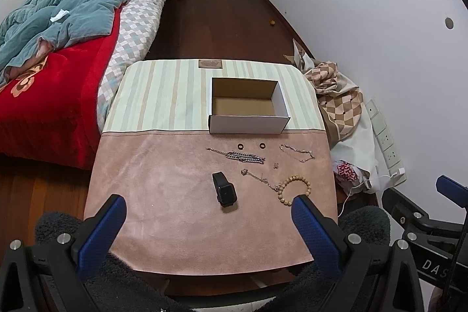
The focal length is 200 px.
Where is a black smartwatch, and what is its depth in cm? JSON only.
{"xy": [225, 192], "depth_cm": 35.9}
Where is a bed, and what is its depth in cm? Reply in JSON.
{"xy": [42, 72], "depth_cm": 54.2}
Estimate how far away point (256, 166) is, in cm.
43.6
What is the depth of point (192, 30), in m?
1.54
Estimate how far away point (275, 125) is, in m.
0.45
